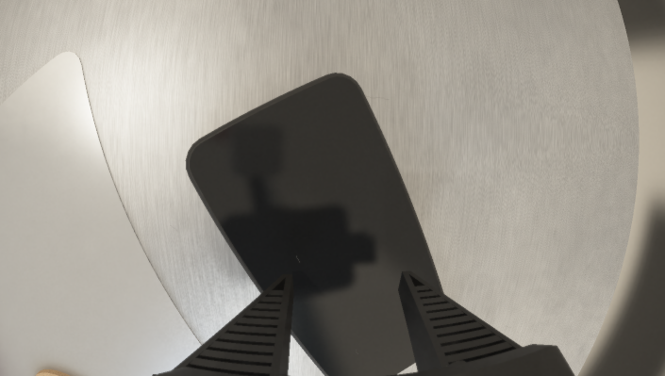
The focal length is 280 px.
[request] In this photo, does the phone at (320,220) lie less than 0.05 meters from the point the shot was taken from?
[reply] No.
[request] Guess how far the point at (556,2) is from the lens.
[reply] 144 millimeters.
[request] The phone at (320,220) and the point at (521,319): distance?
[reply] 188 millimeters.
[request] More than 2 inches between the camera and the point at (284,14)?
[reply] Yes.
